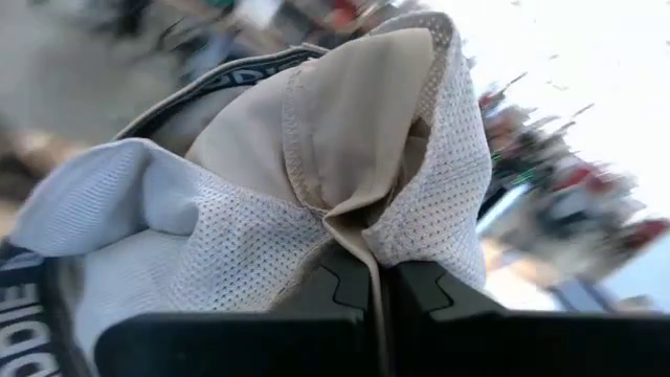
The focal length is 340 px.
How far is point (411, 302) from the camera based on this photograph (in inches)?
2.56

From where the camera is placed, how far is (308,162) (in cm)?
11.7

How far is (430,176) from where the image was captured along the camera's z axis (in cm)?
8.1

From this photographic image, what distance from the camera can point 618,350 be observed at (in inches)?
1.39

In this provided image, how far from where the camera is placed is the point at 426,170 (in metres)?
0.08

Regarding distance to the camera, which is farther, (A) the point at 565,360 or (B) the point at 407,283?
(B) the point at 407,283

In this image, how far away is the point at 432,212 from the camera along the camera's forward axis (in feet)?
0.27

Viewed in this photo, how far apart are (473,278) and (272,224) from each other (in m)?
0.06

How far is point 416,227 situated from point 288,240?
0.04 m

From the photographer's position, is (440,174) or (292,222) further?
(292,222)

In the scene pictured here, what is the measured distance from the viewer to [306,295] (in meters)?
0.06

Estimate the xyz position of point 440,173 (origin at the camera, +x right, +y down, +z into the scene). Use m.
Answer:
(0.025, -0.004, 0.082)

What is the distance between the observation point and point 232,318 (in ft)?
0.12

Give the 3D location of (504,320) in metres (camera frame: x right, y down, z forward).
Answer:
(0.018, 0.014, 0.036)

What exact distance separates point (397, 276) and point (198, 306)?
0.207 feet

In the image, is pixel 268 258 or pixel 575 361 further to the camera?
pixel 268 258

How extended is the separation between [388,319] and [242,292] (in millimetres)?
46

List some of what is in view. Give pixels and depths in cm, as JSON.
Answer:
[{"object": "grey-beige garment", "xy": [351, 236], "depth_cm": 8.8}]
